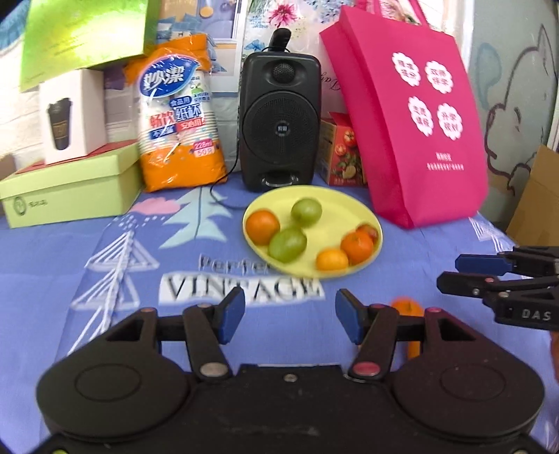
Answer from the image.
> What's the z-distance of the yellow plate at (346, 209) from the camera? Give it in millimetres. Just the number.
389
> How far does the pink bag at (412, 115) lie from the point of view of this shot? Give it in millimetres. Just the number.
363
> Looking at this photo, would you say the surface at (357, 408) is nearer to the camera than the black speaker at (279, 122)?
yes
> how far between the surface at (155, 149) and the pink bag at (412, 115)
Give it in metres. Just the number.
0.420
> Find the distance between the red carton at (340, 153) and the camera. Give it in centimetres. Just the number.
43.3
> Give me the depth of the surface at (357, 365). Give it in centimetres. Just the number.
6.1
